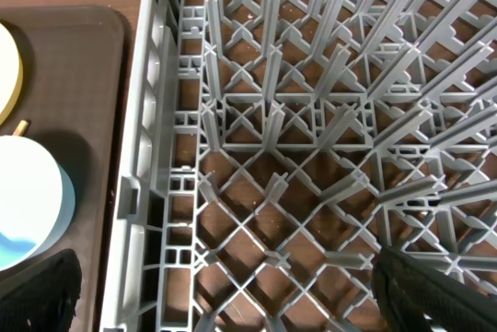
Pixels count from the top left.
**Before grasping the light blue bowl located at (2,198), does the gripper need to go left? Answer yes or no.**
yes

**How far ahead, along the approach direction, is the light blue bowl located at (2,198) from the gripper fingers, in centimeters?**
approximately 18.3 cm

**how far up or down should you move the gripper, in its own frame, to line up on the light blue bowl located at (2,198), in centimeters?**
8.4 cm down

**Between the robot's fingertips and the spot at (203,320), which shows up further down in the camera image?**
the spot at (203,320)

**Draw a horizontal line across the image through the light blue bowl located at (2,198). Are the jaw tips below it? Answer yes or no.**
yes

